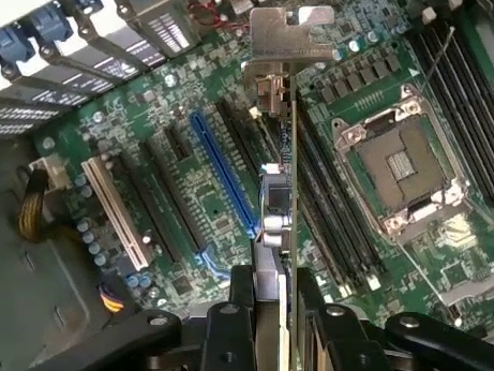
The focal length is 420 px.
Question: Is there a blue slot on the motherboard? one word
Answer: Yes

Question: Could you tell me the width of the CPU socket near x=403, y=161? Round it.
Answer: 7 cm.

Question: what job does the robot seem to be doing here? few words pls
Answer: Installing or removing an expansion card

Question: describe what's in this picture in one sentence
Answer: A black gripper holds an upright circuit card with a metal bracket over a green motherboard that has a blue slot, a pale slot and a CPU socket.

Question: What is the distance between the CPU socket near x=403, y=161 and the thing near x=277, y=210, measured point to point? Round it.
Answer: 19 cm.

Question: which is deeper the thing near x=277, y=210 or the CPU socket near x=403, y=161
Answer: The CPU socket.

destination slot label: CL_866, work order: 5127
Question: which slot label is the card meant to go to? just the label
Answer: CL_866

